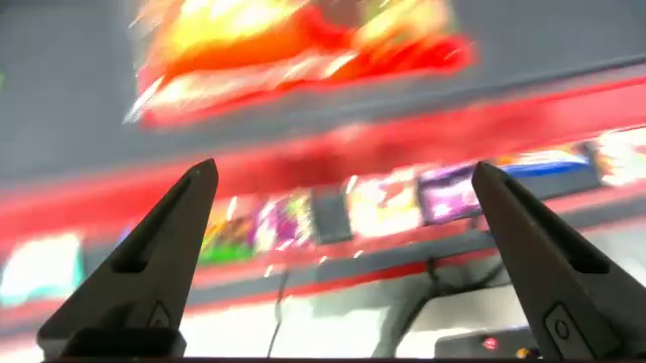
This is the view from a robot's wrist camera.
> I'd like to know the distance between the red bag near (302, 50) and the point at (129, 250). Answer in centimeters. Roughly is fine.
12cm
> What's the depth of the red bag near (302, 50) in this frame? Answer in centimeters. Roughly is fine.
16cm
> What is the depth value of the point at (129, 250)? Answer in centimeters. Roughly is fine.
8cm
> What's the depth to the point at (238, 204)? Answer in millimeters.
193mm
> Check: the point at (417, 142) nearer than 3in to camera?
no
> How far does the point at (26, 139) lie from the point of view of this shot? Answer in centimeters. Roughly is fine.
19cm
